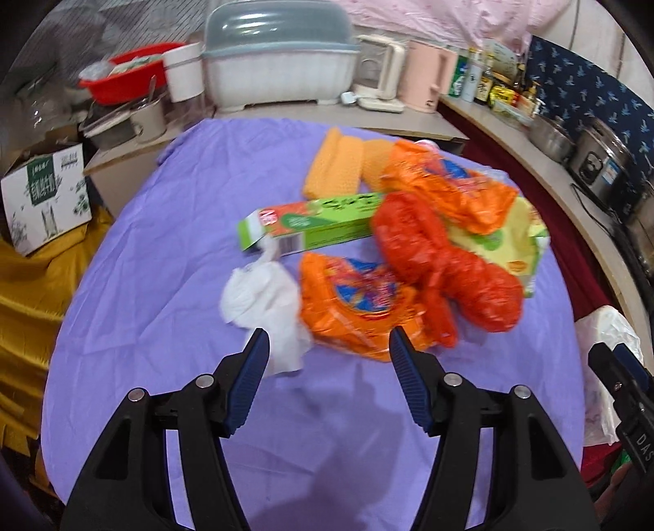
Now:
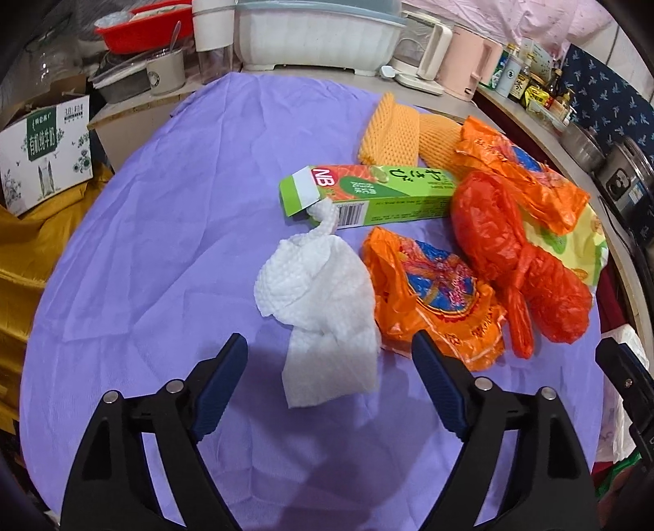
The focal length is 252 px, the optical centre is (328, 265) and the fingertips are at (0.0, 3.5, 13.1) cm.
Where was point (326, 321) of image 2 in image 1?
[266, 322]
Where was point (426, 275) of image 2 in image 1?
[353, 285]
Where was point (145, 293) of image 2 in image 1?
[145, 313]
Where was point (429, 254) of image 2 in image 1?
[358, 267]
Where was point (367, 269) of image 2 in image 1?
[298, 284]
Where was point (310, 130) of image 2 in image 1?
[267, 172]
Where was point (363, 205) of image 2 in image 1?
[299, 235]
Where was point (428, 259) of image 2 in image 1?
[357, 271]
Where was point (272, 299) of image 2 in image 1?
[230, 310]
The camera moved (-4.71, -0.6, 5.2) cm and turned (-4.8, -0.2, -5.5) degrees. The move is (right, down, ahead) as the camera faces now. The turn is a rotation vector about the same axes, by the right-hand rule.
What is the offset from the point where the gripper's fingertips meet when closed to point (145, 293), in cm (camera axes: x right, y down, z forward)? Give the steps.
In image 1: (145, 313)
Lens distortion: too large to triangulate
Estimated depth ≈ 13.8 cm
Right of the camera ≈ -12.5 cm
Down from the camera ≈ 2.0 cm
From the fingertips = (right, down, depth) − fingertips = (-12.5, 2.0, 13.8) − (0.0, 3.5, 13.1) = (-12.5, -1.5, 0.7) cm
Would closing now pinch that exact spot? no
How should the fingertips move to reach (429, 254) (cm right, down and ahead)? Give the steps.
In image 1: (358, 267)
Lens distortion: too large to triangulate
Estimated depth ≈ 17.9 cm
Right of the camera ≈ 7.7 cm
Down from the camera ≈ -0.8 cm
From the fingertips = (right, down, depth) − fingertips = (7.7, -0.8, 17.9) − (0.0, 3.5, 13.1) = (7.7, -4.3, 4.8) cm
Would closing now pinch that exact spot? no
